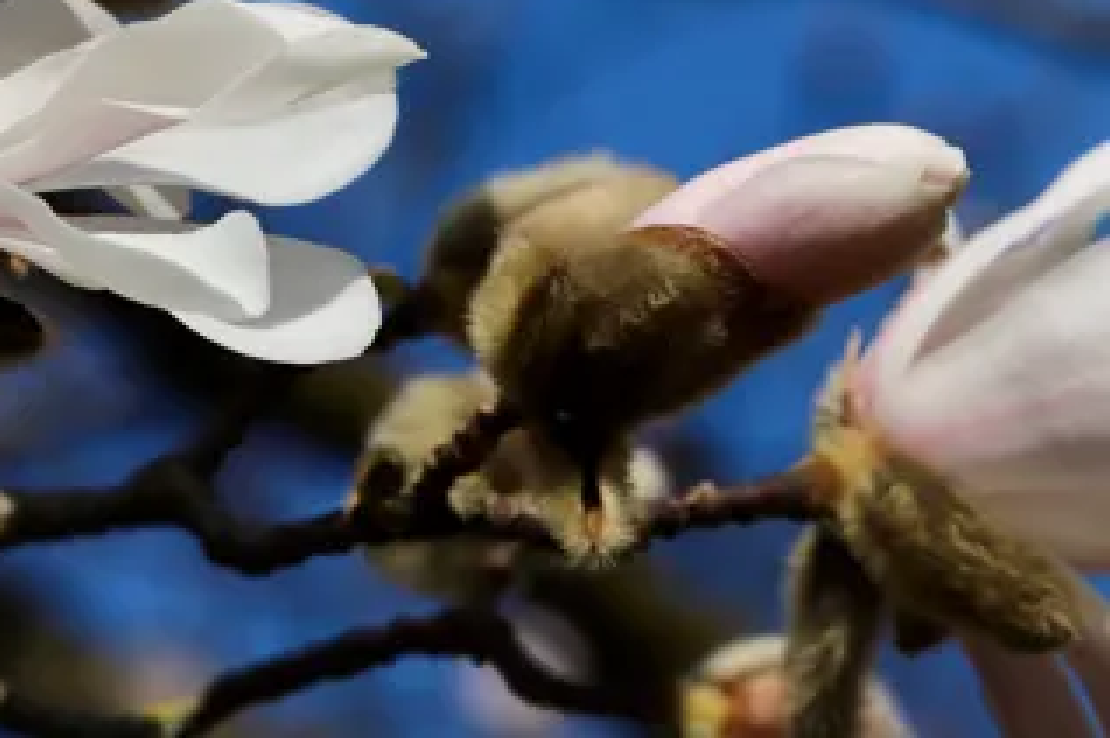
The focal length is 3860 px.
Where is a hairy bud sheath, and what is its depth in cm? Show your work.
Location: (705, 281)
Endpoints: (498, 382), (961, 155)
Size in pixels = √((961 − 498)² + (382 − 155)²) = 516 px
Actual size ≈ 4.2 cm
Distance from the camera = focal length × actual size / size in pixels = 3860 × 4.2 / 516 = 31.4 cm
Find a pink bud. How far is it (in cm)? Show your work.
Location: (824, 208)
Endpoints: (635, 229), (964, 187)
Size in pixels = √((964 − 635)² + (229 − 187)²) = 332 px
Actual size ≈ 2.7 cm
Distance from the camera = focal length × actual size / size in pixels = 3860 × 2.7 / 332 = 31.4 cm
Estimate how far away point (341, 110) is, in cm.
30.6
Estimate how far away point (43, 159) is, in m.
0.304
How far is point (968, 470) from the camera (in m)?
0.331
